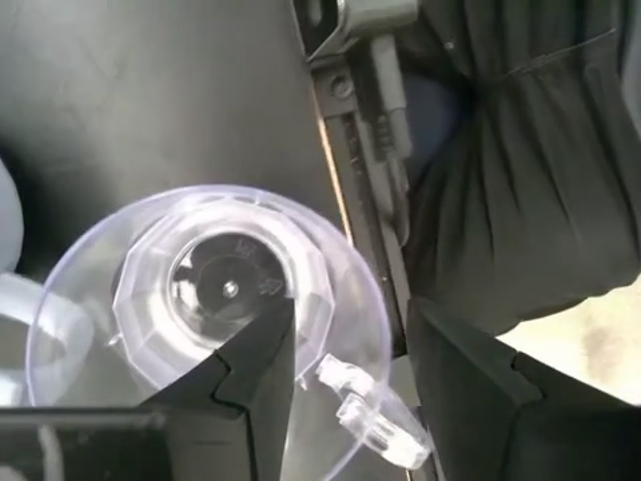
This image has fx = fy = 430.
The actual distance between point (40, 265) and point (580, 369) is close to 139.5 cm.
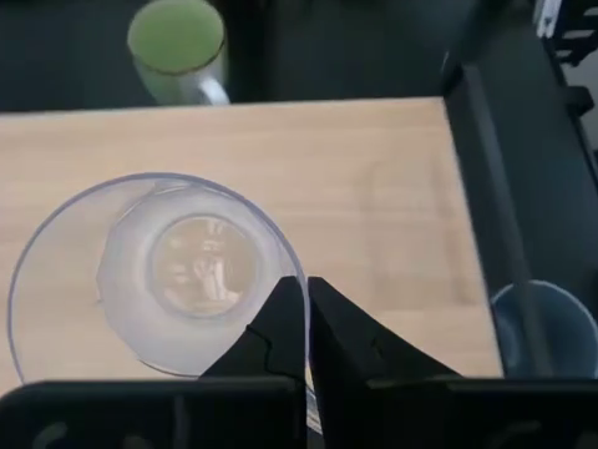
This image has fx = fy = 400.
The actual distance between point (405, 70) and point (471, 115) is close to 25.0 cm.
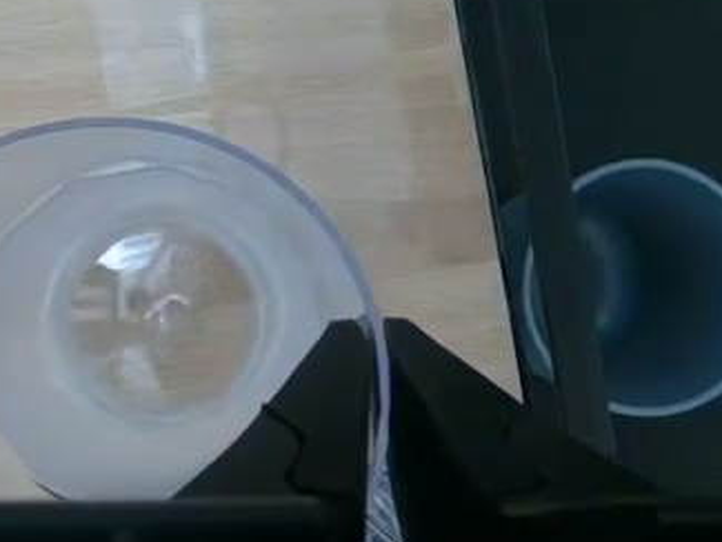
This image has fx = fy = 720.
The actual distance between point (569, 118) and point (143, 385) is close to 24.1 cm.
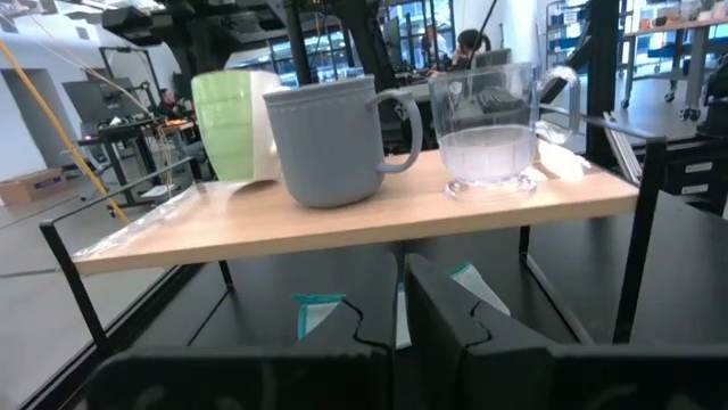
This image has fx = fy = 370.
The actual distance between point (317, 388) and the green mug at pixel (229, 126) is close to 32.9 cm.
